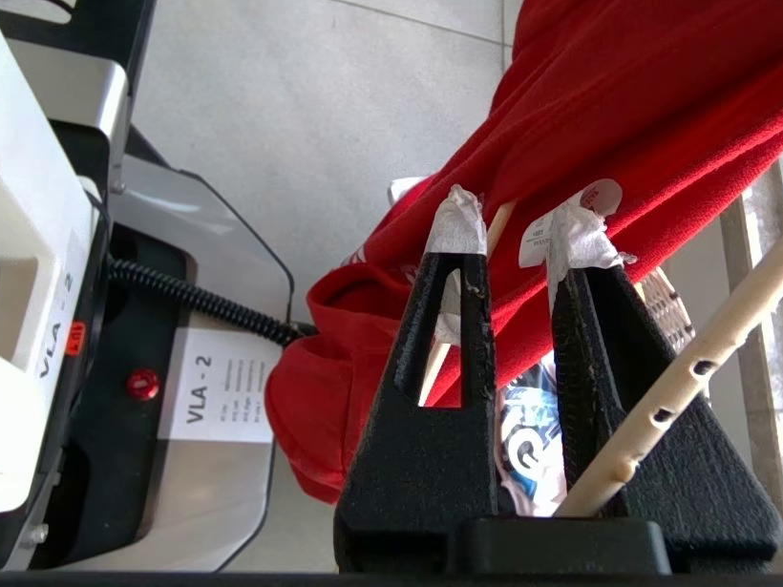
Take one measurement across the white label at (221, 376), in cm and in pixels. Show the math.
Actual size ≈ 10.1 cm
Opposite edges: (216, 440), (225, 330)
Size in the image = √((225 - 216)² + (440 - 330)²) = 110 px
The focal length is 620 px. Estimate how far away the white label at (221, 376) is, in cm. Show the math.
Distance from the camera = focal length · actual size / size in the image = 620 · 10.1 / 110 = 56.9 cm
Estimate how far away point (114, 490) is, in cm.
53.3
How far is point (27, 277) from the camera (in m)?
0.34
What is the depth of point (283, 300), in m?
0.63
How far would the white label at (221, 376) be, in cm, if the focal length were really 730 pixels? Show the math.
Distance from the camera = focal length · actual size / size in the image = 730 · 10.1 / 110 = 67.0 cm
